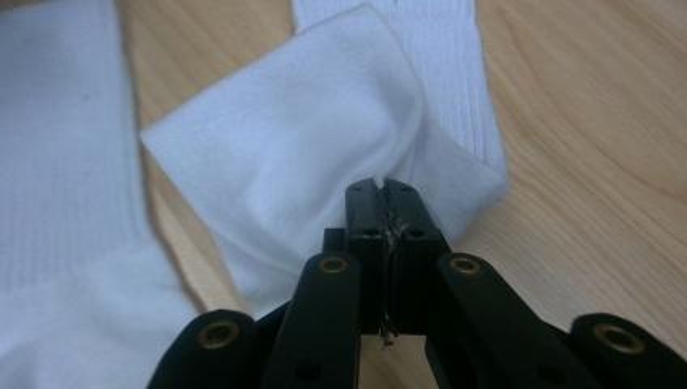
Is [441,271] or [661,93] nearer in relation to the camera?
[441,271]

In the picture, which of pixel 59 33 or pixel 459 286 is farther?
pixel 59 33

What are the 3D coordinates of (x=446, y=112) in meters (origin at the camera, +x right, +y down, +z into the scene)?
(0.034, -0.027, 0.115)

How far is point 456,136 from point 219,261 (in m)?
0.085

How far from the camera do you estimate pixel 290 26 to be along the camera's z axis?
13.8 cm

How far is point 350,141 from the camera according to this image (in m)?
0.095

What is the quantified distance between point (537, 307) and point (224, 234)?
0.100 meters

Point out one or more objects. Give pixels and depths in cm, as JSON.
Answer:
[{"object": "folded sock", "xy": [308, 154], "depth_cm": 9.4}]

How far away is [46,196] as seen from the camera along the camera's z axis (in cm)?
11.3

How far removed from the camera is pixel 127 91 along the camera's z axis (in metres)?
0.124

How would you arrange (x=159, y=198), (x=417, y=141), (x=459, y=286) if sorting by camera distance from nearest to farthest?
(x=459, y=286)
(x=417, y=141)
(x=159, y=198)

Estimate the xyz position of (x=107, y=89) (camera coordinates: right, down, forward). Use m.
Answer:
(-0.083, -0.037, 0.124)

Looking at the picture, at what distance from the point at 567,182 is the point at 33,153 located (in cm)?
18.4

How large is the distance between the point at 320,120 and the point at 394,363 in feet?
0.247

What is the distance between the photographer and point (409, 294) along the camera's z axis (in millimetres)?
75

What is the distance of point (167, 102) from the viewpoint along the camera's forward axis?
0.127 m

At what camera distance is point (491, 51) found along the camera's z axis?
138 mm

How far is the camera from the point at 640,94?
13.6 cm
